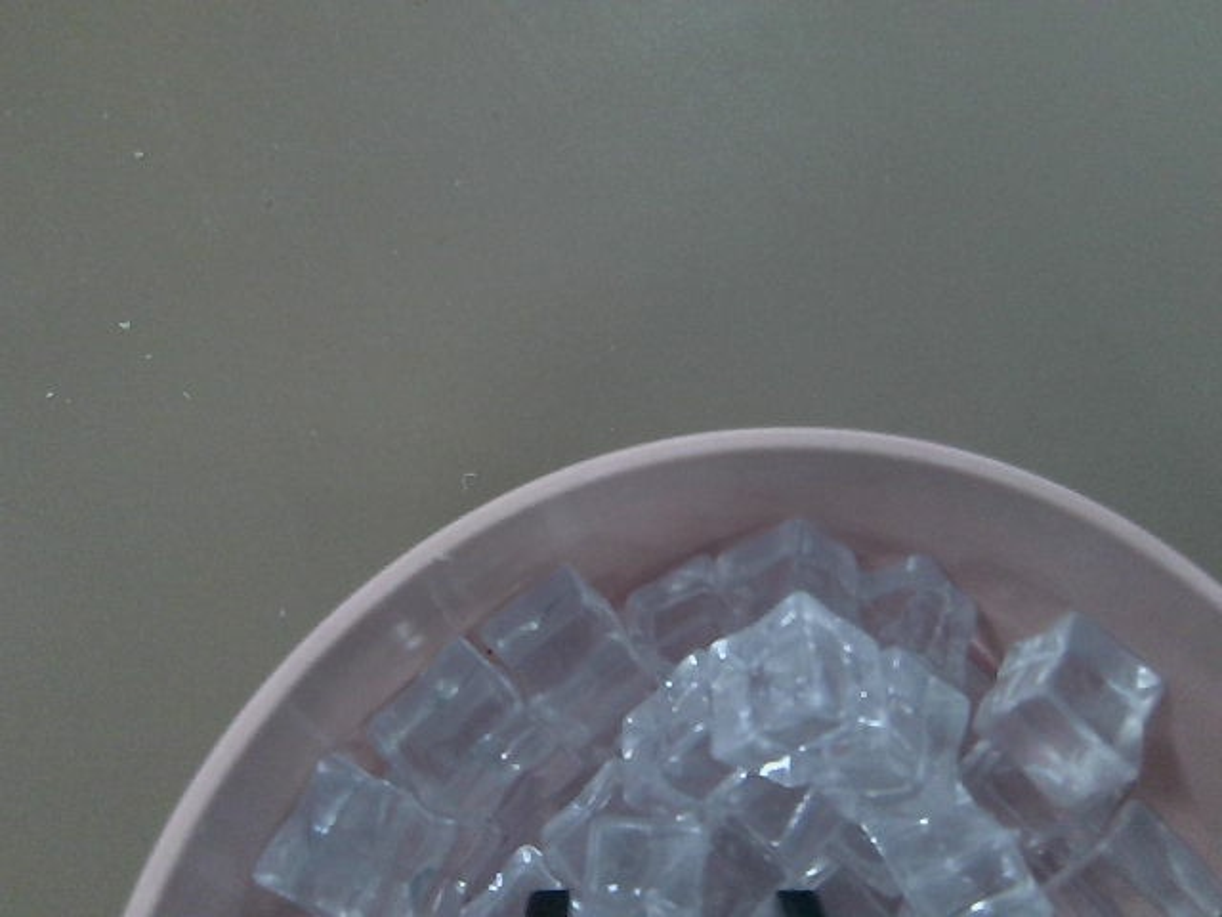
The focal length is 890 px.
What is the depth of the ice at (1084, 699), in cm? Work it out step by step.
Physical span ~ 2.8 cm
Endpoints: (1023, 772), (1126, 649)
Apparent span = sqrt((1126 - 1023)**2 + (772 - 649)**2) = 160 px
Distance from the camera = focal length * physical span / apparent span = 890 * 2.8 / 160 = 15.6 cm
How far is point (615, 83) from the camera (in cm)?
26.1
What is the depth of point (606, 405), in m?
0.240
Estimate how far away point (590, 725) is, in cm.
16.9
